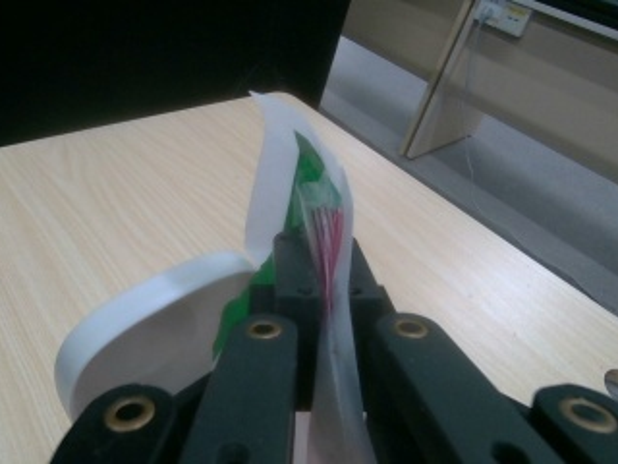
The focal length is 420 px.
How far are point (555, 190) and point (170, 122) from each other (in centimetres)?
216.2

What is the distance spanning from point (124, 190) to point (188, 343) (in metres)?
0.33

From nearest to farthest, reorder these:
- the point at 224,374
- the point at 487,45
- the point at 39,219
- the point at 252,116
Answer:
the point at 224,374, the point at 39,219, the point at 252,116, the point at 487,45

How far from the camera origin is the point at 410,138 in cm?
194.7

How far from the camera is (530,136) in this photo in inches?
66.72

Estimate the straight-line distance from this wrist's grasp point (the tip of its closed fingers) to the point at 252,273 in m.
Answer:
0.02

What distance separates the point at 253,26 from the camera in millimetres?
1130

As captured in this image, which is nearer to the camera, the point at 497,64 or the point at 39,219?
the point at 39,219

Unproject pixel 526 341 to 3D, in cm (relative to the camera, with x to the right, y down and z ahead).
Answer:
(19.2, 9.7, 39.0)

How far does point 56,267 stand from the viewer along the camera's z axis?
32.2 cm

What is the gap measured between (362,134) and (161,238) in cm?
187.0

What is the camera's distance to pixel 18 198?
1.198 feet

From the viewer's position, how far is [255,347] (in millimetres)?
66

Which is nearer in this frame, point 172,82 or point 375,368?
point 375,368

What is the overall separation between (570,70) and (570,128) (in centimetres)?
20.6

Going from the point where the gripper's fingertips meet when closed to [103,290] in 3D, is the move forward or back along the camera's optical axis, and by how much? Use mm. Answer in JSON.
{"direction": "forward", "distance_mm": 204}

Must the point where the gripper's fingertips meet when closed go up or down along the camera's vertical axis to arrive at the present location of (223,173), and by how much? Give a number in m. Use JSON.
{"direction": "up", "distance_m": 0.072}

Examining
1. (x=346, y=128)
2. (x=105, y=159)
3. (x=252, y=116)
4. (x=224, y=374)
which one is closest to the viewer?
(x=224, y=374)

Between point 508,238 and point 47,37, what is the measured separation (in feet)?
5.65

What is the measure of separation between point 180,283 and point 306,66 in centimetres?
142.7

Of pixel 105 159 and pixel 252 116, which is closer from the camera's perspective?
pixel 105 159

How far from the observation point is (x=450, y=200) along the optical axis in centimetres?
190.4

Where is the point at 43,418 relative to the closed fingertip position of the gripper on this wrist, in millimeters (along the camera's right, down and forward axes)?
(-161, 108, 129)

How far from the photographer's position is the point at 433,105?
72.63 inches

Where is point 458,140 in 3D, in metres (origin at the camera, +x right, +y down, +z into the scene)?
(0.778, -0.482, 2.277)

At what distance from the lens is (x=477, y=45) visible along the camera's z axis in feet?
5.40

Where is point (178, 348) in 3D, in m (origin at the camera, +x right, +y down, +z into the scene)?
(-0.037, 0.033, 0.115)
